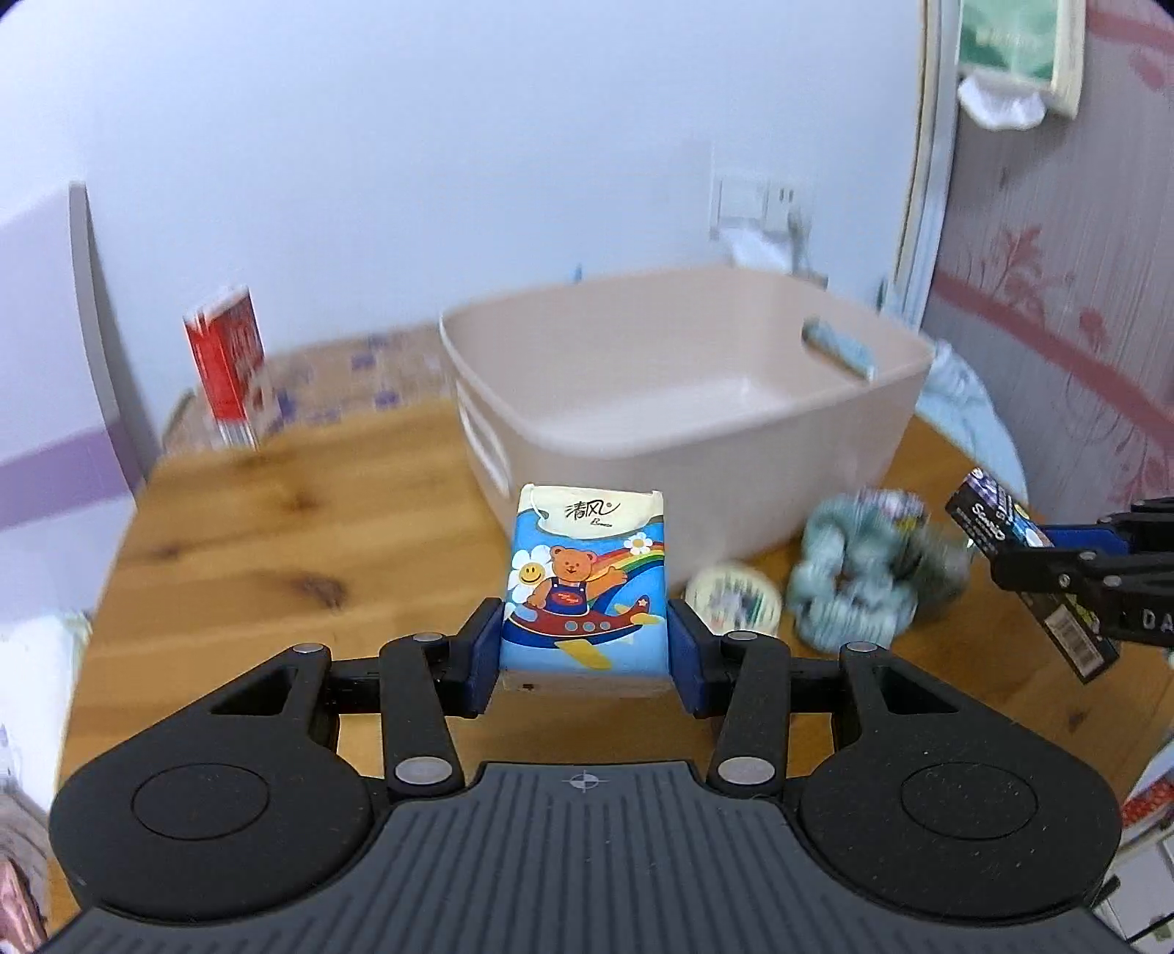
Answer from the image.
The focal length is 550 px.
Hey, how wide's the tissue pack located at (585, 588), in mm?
My estimate is 42 millimeters.
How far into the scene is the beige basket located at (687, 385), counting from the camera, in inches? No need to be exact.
18 inches or so.
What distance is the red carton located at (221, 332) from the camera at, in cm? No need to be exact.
Maybe 36 centimeters.
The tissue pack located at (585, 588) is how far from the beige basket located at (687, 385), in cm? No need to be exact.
Roughly 34 centimeters in a straight line.
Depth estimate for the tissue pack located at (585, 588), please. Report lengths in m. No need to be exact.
The tissue pack located at (585, 588) sits about 0.14 meters away.
